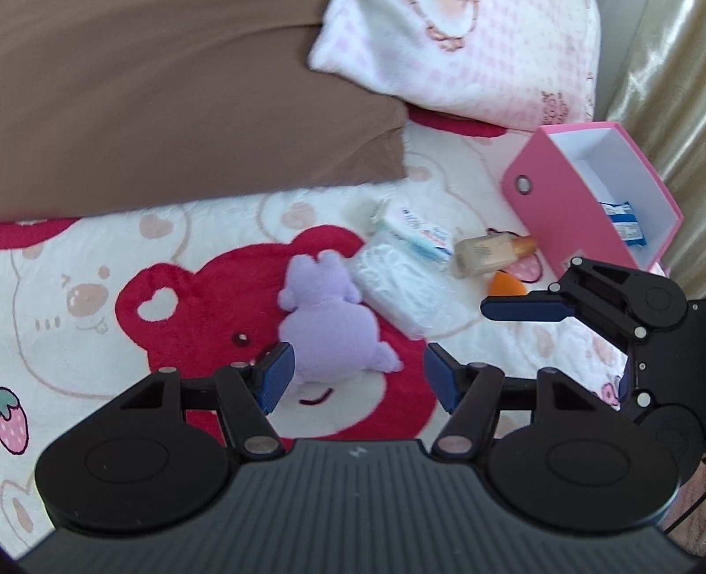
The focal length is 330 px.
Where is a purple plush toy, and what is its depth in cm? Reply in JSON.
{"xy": [332, 334], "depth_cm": 23.6}
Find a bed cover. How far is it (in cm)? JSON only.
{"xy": [84, 289], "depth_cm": 22.6}
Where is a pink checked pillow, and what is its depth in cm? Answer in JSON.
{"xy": [518, 64], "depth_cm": 36.1}
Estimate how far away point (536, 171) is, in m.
0.33
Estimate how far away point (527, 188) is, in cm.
34.7
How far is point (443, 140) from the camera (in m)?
0.39
